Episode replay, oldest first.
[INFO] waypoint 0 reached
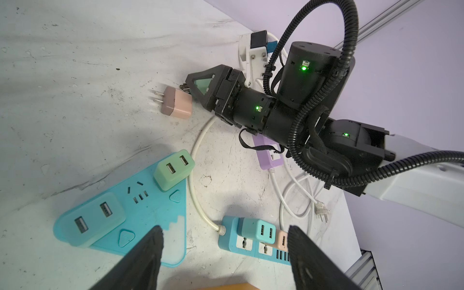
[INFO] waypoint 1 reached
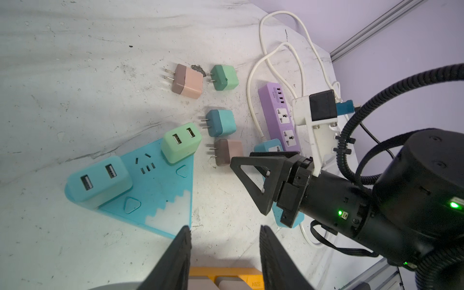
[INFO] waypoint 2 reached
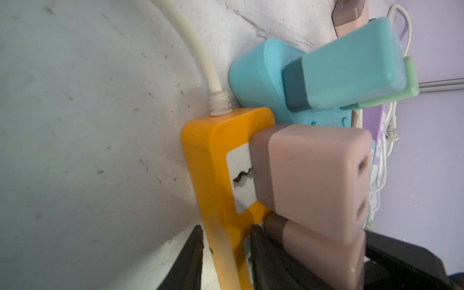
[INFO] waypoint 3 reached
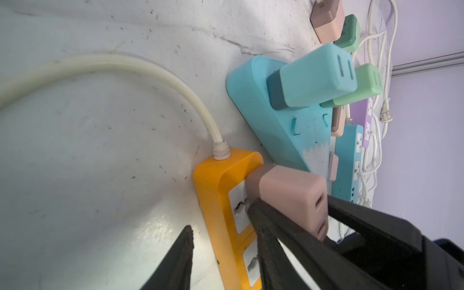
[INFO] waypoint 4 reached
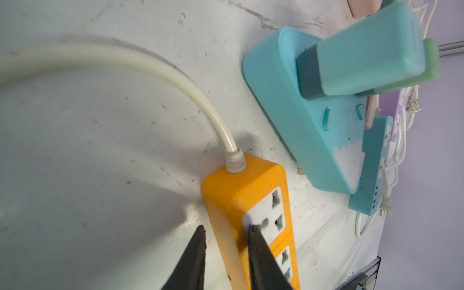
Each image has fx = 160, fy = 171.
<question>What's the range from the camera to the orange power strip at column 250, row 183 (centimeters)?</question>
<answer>About 9.4 cm.</answer>
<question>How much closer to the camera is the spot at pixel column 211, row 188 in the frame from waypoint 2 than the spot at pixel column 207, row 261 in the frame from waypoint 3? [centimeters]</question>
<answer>5.9 cm.</answer>
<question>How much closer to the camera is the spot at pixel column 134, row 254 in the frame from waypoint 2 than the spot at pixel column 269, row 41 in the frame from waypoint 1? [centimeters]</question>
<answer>39.0 cm.</answer>
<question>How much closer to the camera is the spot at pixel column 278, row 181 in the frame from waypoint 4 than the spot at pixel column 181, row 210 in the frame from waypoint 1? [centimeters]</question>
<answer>9.1 cm.</answer>
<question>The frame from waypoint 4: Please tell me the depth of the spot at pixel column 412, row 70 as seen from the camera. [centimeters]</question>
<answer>About 6.5 cm.</answer>
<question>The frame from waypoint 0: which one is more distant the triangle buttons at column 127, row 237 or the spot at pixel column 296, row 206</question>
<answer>The spot at pixel column 296, row 206.</answer>
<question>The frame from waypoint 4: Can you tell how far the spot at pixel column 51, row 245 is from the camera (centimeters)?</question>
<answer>About 6.9 cm.</answer>
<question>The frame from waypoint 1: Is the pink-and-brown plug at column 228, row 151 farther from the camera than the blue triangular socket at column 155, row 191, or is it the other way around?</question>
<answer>The pink-and-brown plug.</answer>
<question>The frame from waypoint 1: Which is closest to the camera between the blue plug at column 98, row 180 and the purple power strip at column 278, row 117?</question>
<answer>The blue plug.</answer>
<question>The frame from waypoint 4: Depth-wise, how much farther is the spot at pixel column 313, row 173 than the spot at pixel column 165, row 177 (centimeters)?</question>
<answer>About 4.7 cm.</answer>
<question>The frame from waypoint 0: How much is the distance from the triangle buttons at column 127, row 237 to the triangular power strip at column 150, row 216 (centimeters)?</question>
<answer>About 2.9 cm.</answer>
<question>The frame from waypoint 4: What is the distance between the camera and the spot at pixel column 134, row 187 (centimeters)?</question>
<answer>About 8.5 cm.</answer>
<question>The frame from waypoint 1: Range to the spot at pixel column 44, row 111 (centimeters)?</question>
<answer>About 19.2 cm.</answer>
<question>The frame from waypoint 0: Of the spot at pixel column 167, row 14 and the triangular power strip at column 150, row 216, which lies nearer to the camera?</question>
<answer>The triangular power strip at column 150, row 216.</answer>
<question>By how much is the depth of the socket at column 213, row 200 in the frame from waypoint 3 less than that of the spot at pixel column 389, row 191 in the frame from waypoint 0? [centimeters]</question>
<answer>4.5 cm.</answer>
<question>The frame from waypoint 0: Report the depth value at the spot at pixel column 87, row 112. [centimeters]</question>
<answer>About 22.2 cm.</answer>
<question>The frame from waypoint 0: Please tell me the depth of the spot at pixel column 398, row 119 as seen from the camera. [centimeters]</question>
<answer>About 54.6 cm.</answer>
